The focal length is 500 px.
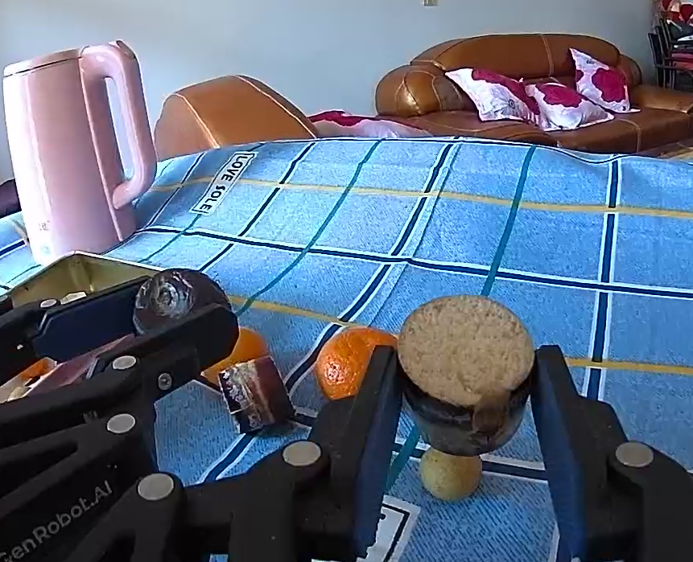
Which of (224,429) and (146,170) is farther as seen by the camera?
(146,170)

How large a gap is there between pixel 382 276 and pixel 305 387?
0.118 metres

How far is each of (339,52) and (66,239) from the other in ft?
7.544

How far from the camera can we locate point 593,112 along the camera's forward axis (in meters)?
2.301

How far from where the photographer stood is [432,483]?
18.3cm

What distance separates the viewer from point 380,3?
7.884 ft

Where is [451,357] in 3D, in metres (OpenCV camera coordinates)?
(0.024, 0.018, 0.111)

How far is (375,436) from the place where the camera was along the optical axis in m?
0.089

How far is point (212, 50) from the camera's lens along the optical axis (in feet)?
7.122

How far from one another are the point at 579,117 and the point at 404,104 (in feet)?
2.998

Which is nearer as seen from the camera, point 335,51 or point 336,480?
point 336,480

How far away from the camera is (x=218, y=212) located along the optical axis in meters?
0.485

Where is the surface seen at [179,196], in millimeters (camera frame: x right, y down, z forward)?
(-196, -91, 543)

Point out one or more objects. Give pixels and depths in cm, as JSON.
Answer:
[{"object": "small yellowish fruit", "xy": [451, 474], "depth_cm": 17.9}]

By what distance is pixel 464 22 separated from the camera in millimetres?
2628

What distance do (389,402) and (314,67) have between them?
2578 mm

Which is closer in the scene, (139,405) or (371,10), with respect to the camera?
(139,405)

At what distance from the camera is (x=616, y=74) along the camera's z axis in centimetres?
261.1
